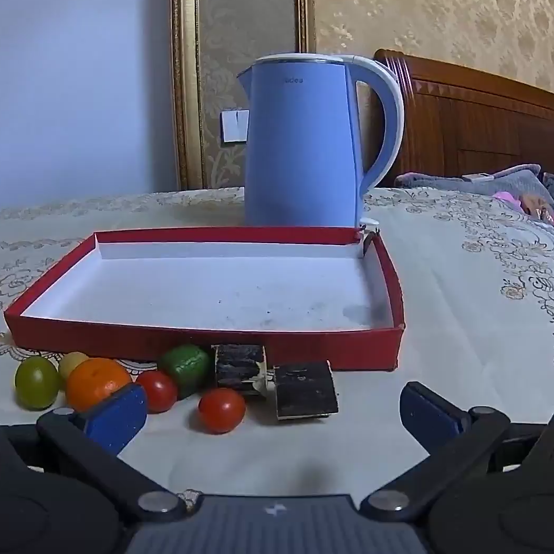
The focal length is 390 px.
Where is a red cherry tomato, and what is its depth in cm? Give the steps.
Pixel: (221, 407)
Edges: (198, 411), (245, 411)
Size in the image = 245 - 198 = 47 px
Real size: about 2.7 cm
Depth = focal length * real size / size in the image = 390 * 2.7 / 47 = 22.4 cm
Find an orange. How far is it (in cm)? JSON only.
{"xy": [98, 377], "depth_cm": 21.8}
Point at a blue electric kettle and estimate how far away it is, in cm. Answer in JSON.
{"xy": [303, 178], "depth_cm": 44.3}
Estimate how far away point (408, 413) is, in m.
0.122
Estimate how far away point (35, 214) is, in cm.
66.5
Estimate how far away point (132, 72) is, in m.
0.959
